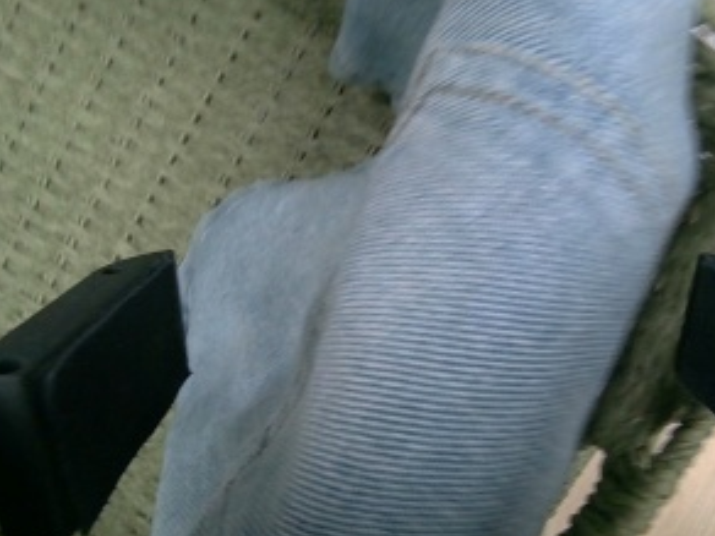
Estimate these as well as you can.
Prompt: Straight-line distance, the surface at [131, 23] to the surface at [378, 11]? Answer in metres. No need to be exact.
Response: 0.12

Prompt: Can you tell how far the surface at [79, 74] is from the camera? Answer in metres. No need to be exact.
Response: 0.25

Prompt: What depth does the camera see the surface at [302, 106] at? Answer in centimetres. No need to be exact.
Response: 23

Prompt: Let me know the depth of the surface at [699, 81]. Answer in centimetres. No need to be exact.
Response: 12

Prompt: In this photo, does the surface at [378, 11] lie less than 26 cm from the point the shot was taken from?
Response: Yes

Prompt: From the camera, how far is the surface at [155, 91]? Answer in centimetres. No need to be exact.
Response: 24

